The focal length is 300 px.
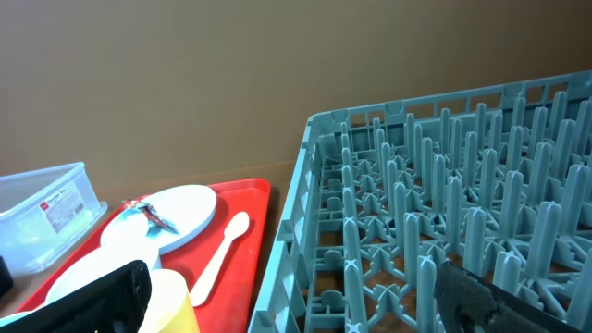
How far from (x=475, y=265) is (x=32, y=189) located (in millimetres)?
757

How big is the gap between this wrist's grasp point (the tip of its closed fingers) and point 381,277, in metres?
0.252

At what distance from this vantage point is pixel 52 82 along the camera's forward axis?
0.590 meters

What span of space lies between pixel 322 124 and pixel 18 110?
2.074ft

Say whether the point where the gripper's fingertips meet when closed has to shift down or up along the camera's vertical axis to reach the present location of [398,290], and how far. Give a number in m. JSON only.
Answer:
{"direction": "down", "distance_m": 0.080}

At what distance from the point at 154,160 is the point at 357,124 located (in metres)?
0.442

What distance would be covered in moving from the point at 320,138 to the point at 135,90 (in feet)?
1.235

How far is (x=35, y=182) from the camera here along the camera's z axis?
1.921 feet

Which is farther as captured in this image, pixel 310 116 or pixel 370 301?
pixel 310 116

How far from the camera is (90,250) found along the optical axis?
46.7 centimetres

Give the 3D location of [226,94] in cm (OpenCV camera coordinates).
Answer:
(-13.0, -13.8, 58.4)

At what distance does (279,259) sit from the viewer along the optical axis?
0.231m

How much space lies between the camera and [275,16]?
0.517m

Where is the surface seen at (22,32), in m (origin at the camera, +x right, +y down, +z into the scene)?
(-0.500, -0.246, 0.551)

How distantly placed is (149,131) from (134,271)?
60.9 cm

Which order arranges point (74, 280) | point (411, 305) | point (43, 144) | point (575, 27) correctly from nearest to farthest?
point (411, 305), point (74, 280), point (575, 27), point (43, 144)

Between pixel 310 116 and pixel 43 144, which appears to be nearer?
pixel 310 116

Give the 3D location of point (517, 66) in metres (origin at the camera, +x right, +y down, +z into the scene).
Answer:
(0.401, -0.178, 0.531)

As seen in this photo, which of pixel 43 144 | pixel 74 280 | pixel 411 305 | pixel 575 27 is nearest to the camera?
pixel 411 305

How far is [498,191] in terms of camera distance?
1.185 ft

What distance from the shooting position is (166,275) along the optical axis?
259mm

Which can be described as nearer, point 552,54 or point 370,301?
point 370,301

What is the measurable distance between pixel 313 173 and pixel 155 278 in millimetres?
245

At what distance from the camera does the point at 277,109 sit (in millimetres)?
592

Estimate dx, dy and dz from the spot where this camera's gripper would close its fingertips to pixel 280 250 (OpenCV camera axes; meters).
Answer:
(-0.010, 0.033, 0.145)

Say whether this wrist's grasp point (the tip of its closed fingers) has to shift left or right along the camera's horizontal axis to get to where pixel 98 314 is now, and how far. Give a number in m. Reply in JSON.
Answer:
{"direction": "left", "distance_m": 0.046}

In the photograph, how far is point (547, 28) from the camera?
50.3cm
